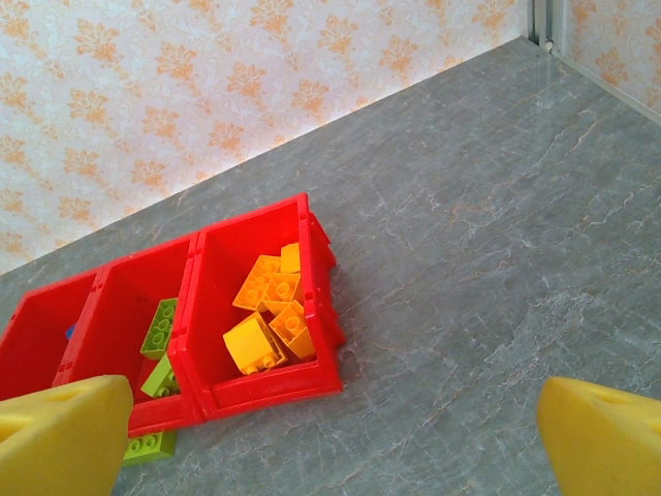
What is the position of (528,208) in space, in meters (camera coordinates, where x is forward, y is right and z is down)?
(0.382, 0.184, -0.035)

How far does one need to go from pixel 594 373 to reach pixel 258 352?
247 millimetres

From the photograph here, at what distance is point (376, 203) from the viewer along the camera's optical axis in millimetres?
461

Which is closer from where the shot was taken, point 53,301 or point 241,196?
point 53,301

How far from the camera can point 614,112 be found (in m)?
0.42

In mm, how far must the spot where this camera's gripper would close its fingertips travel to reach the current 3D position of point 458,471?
229

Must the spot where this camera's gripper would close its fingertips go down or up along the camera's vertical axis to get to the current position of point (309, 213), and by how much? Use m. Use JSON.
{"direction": "up", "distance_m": 0.064}

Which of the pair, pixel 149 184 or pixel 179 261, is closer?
pixel 179 261

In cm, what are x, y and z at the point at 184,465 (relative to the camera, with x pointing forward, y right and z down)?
(34.7, -13.0, 19.1)

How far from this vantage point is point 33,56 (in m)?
0.51

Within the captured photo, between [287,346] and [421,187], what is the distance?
22.9cm

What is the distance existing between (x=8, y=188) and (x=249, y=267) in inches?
18.39

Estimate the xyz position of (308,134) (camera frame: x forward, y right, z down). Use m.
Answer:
(0.607, -0.040, -0.165)

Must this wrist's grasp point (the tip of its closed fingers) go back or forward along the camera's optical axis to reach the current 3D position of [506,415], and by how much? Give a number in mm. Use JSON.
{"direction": "forward", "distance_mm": 188}

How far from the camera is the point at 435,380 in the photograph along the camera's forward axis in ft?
1.03

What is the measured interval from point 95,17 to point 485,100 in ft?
1.62

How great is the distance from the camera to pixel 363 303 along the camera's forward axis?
1.257 feet

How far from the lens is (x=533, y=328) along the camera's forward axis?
312mm

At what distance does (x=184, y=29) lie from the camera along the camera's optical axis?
51.5 cm

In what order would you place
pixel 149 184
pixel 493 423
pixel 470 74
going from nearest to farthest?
pixel 493 423
pixel 470 74
pixel 149 184

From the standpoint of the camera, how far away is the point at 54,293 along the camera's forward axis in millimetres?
448

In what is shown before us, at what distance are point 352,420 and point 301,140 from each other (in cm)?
41.6

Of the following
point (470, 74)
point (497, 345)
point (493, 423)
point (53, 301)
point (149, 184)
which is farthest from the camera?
point (149, 184)

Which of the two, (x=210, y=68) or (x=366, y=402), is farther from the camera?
(x=210, y=68)

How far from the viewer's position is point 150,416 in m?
0.33

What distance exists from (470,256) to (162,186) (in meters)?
0.51

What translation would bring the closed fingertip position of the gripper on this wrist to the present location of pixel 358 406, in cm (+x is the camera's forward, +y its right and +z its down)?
(23.0, 1.9, 9.5)
